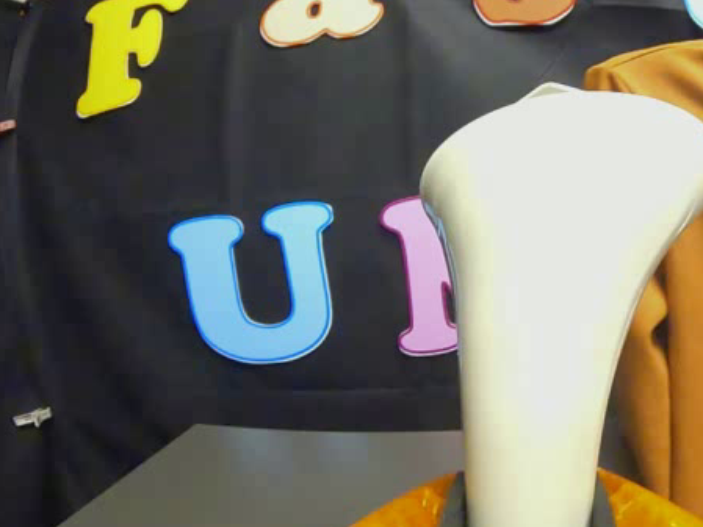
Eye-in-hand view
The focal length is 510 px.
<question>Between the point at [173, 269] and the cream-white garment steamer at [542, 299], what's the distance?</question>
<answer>They're about 1005 mm apart.</answer>
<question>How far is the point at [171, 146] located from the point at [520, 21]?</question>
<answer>roughly 742 mm</answer>
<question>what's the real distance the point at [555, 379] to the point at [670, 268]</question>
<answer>Straight line: 275 mm.</answer>
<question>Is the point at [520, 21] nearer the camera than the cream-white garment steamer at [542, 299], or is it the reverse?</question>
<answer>That's the cream-white garment steamer at [542, 299].</answer>
